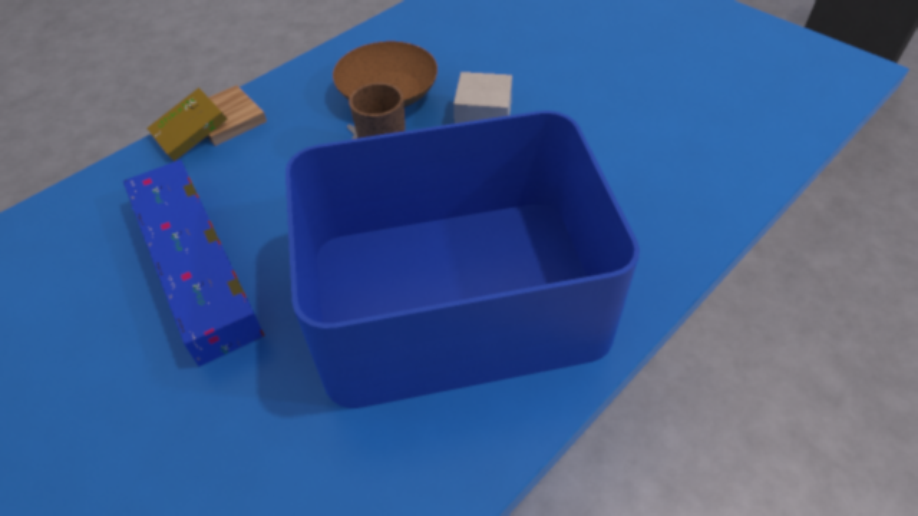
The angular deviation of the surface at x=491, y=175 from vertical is 0 deg.
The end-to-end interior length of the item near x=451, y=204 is 0.259 m.
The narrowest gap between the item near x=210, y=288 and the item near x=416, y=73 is 0.200 m.
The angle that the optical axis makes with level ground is 51 deg.
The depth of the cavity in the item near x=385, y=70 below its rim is 0.029 m.
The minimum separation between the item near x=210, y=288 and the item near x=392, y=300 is 0.050 m.
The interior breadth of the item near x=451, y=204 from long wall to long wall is 0.193 m.
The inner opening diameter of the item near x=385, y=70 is 0.128 m.
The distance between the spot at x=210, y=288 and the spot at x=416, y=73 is 0.404 m.
